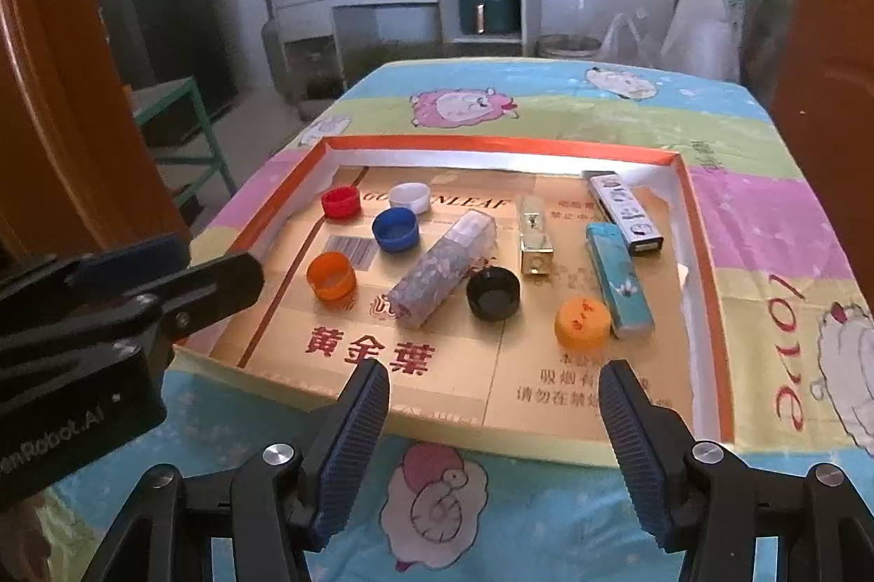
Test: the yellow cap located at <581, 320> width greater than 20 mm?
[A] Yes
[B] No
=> A
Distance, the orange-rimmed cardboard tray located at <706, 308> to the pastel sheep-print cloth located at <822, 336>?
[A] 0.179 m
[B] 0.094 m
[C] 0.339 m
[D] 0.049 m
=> B
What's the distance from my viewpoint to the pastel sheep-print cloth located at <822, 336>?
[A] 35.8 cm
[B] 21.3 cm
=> B
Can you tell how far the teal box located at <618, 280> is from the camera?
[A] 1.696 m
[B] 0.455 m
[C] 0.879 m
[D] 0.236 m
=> D
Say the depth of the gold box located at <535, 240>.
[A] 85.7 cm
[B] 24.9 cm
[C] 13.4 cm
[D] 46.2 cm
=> B
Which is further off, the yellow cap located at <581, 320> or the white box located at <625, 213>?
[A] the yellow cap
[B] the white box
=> B
